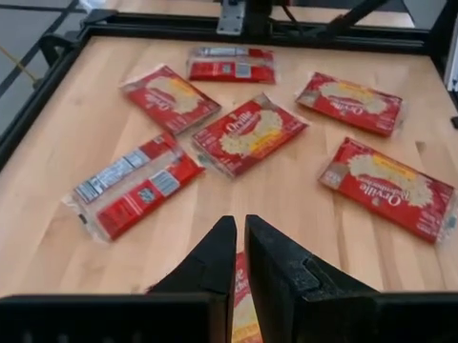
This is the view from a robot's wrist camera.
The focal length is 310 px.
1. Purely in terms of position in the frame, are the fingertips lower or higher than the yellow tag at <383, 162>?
Lower
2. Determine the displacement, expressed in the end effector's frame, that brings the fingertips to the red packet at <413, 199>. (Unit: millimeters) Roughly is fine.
Right: 254 mm, down: 116 mm, forward: 278 mm
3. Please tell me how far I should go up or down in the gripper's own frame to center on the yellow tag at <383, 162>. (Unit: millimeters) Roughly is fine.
Down: 80 mm
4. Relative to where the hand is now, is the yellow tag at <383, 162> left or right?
Right
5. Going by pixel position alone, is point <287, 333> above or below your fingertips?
Below
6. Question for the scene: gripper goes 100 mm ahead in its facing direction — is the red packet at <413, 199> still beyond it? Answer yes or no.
Yes
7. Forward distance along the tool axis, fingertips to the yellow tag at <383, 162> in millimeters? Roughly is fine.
330 mm
